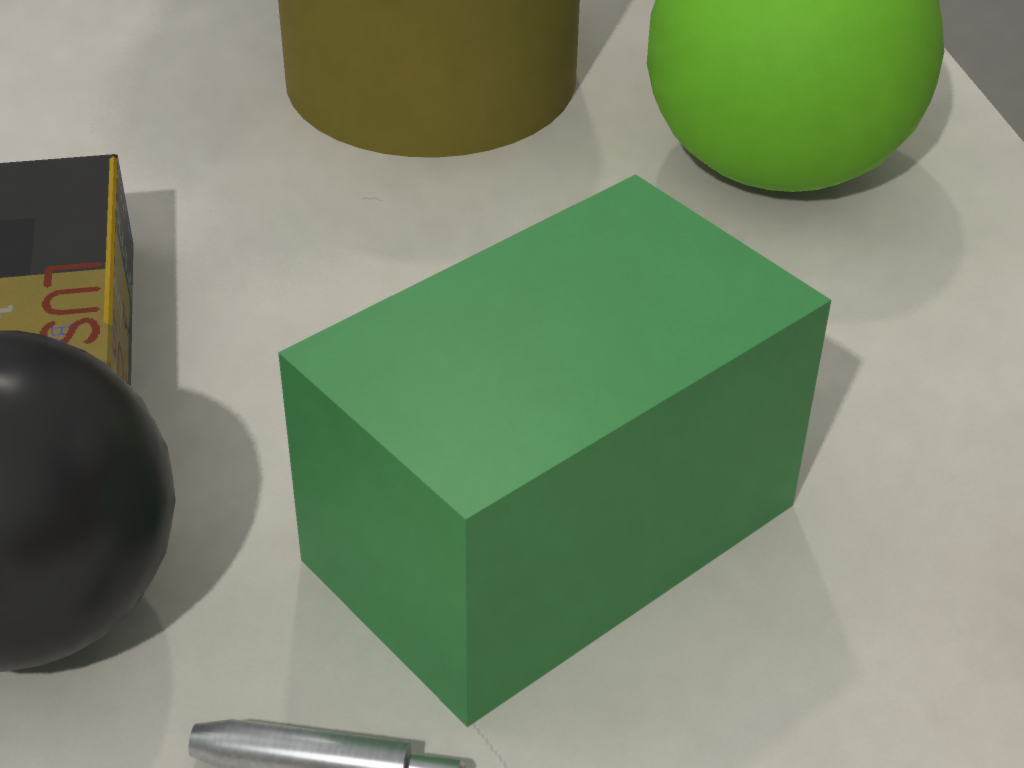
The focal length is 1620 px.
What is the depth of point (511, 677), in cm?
32.1
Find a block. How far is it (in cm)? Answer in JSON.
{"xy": [549, 436], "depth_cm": 29.6}
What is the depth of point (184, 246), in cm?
43.5
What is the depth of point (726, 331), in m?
0.319
